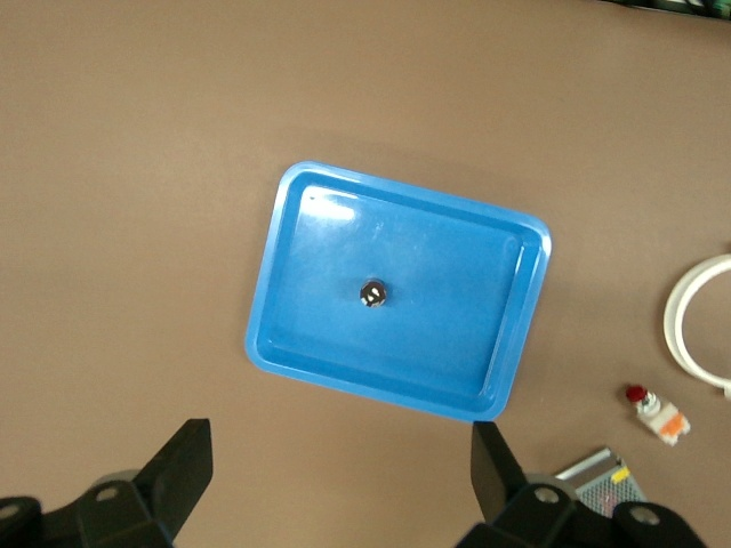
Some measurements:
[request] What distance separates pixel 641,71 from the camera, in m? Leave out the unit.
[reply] 0.527
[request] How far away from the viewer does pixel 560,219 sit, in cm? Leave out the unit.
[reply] 54.8
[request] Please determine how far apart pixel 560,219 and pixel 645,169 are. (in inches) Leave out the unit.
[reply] 4.7
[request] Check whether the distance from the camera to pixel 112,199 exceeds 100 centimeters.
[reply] No
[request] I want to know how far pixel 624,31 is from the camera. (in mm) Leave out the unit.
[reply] 523
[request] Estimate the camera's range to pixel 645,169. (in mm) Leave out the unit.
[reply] 539
